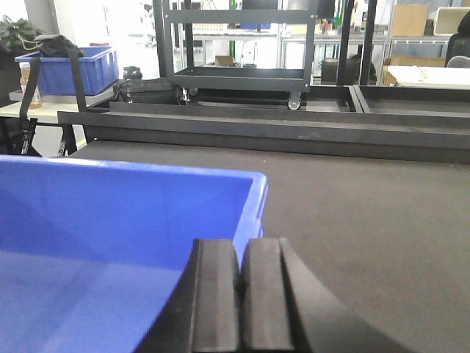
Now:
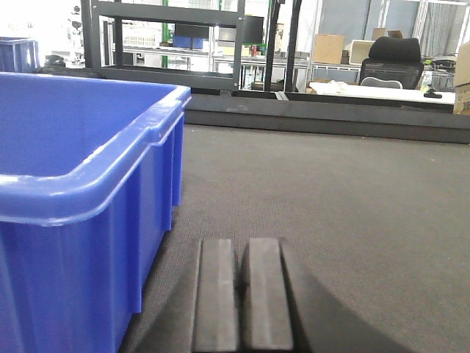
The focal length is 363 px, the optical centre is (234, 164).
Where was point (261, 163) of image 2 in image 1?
[337, 211]
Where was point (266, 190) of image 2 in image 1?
[343, 255]
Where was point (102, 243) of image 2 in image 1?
out of view
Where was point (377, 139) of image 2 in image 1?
[467, 168]
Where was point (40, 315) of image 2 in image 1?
out of view
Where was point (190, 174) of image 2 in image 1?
[264, 229]
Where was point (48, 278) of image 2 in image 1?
out of view
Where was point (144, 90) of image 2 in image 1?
[223, 180]
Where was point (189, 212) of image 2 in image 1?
hidden
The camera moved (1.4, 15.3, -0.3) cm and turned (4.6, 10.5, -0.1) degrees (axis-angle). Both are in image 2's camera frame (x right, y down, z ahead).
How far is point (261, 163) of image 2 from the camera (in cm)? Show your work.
Same point in image 1: (337, 211)
Lens distortion: small
Corrected for the turn = (337, 211) rotated by (-4.6, -10.5, 0.1) degrees = (269, 239)
Parallax in y = 239 − 163 = 76 px
Pixels from centre = 239 − 164 = 75 px
Depth = (focal length × move down − pixels from centre × move ahead) ÷ parallax = (363 × 15.3 − 75 × (-0.3)) ÷ 76 = (5553.9 − (-22.5)) ÷ 76 = 5576.4 ÷ 76 = 73.4 cm
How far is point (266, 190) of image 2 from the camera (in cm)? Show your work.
Same point in image 1: (343, 255)
Lens distortion: small
Corrected for the turn = (343, 255) rotated by (-4.6, -10.5, 0.1) degrees = (275, 283)
Parallax in y = 283 − 190 = 93 px
Pixels from centre = 283 − 164 = 119 px
Depth = (focal length × move down − pixels from centre × move ahead) ÷ parallax = (363 × 15.3 − 119 × (-0.3)) ÷ 93 = (5553.9 − (-35.7)) ÷ 93 = 5589.6 ÷ 93 = 60.1 cm
